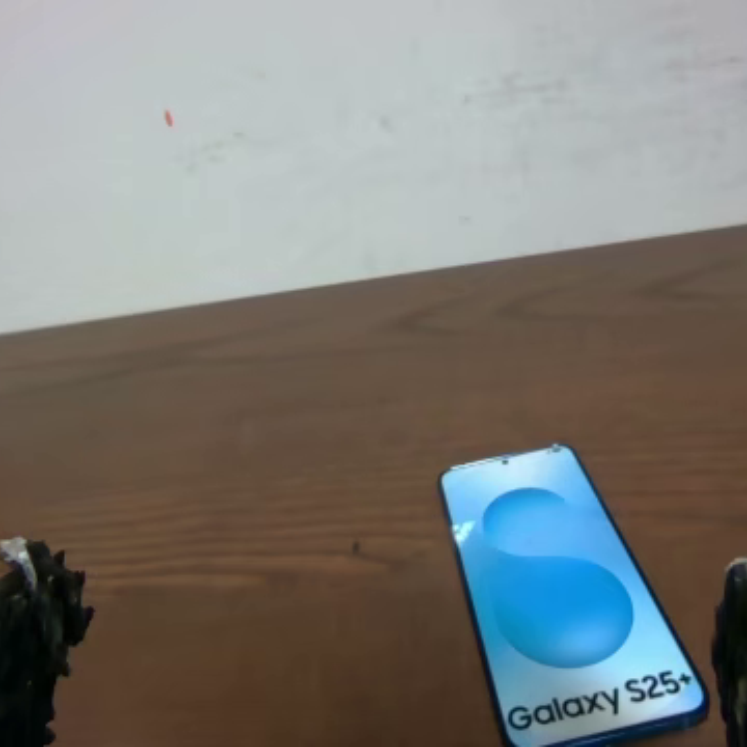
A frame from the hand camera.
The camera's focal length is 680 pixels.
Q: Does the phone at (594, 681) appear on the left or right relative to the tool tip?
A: Right
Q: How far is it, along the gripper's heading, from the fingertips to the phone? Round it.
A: 4 inches
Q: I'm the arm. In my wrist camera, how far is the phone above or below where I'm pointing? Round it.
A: Down: 6 inches
